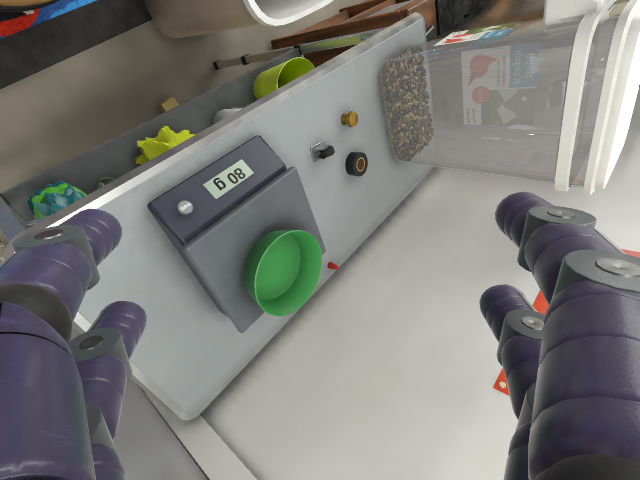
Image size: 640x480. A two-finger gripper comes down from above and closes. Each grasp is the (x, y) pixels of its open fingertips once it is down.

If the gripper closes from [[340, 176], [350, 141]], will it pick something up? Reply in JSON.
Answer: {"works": false, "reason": "slips"}

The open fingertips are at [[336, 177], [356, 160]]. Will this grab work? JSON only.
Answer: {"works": false, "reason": "finger_hits_object"}

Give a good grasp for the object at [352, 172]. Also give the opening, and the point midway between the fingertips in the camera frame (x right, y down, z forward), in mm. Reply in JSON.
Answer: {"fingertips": [[352, 180], [356, 146]], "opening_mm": 74, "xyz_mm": [75, -167, 760]}

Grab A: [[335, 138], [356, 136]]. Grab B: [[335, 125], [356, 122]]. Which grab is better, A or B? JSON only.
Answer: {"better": "B", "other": "misses"}

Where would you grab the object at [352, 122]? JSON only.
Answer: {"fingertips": [[345, 131], [346, 106]]}

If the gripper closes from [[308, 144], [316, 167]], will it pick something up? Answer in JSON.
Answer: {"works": false, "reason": "misses"}

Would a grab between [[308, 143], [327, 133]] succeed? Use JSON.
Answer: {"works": false, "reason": "misses"}

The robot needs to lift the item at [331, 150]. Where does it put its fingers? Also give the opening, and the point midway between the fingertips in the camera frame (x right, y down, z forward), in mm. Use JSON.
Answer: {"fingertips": [[318, 140], [323, 161]], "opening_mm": 42, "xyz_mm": [2, -173, 672]}

